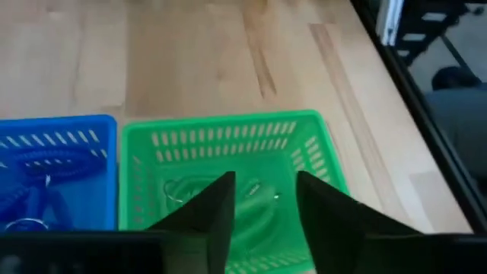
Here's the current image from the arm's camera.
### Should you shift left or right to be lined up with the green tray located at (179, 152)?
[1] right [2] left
2

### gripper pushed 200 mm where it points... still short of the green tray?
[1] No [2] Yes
1

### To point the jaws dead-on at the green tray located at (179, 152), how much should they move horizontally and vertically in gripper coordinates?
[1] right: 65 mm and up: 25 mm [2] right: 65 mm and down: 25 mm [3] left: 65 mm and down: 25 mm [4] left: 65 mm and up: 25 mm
3

